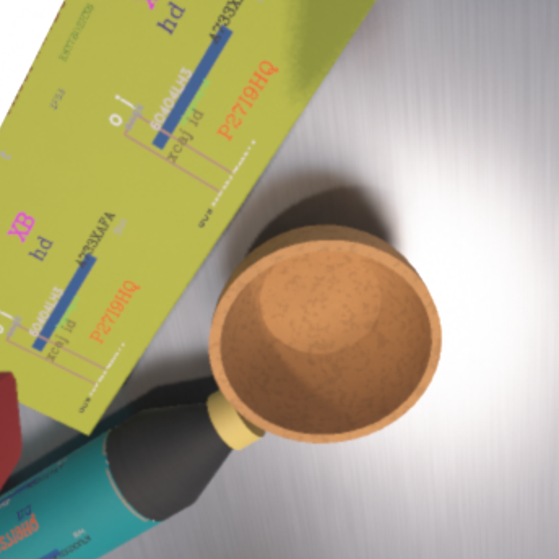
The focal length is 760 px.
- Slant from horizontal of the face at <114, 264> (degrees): 0
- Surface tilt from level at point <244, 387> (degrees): 84
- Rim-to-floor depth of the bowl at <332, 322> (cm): 4
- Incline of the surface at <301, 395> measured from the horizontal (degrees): 70
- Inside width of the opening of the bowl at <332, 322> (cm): 9
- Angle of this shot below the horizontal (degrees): 65
